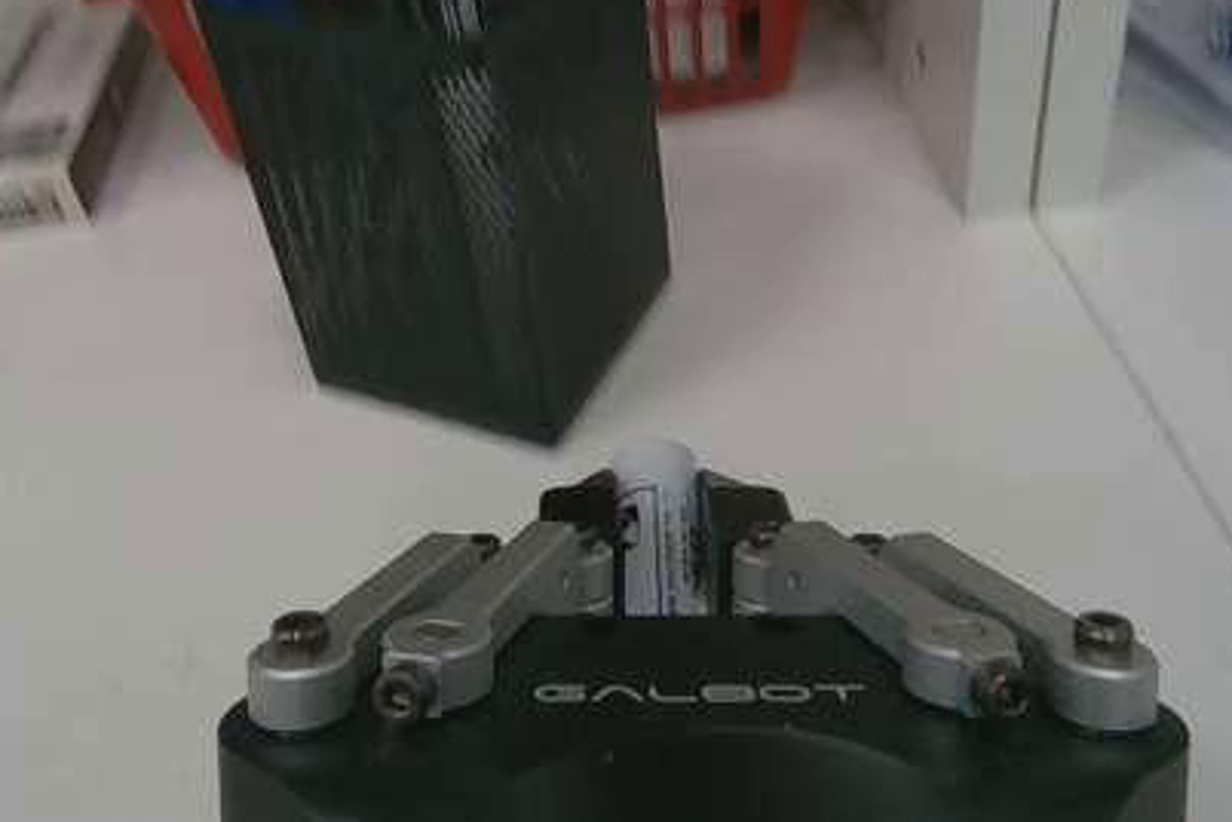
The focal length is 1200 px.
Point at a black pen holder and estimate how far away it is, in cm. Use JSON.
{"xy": [461, 194], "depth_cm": 24.8}
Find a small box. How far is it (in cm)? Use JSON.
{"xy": [16, 157], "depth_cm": 38.2}
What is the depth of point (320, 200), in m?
0.267
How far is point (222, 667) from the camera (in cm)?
24.6
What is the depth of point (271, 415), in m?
0.304
